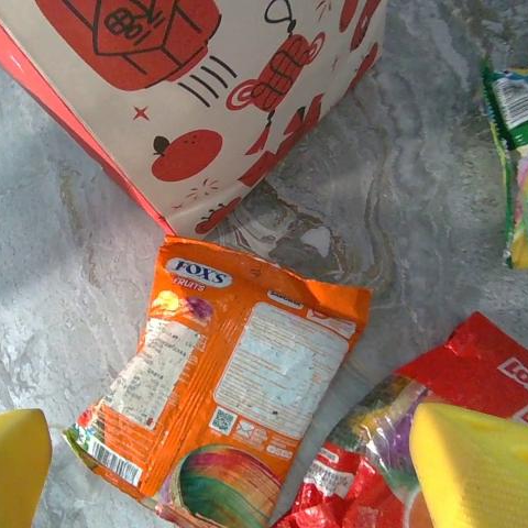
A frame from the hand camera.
Suppose a bug flipped the camera feed horizontally. Would the red packet @ 488,374 then show up to the right or left of the loose orange packet @ 224,396? Format: JSON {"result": "left"}
If the red packet @ 488,374 were turned to face the loose orange packet @ 224,396, would it be facing to the left or right in the photo? Format: JSON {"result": "left"}
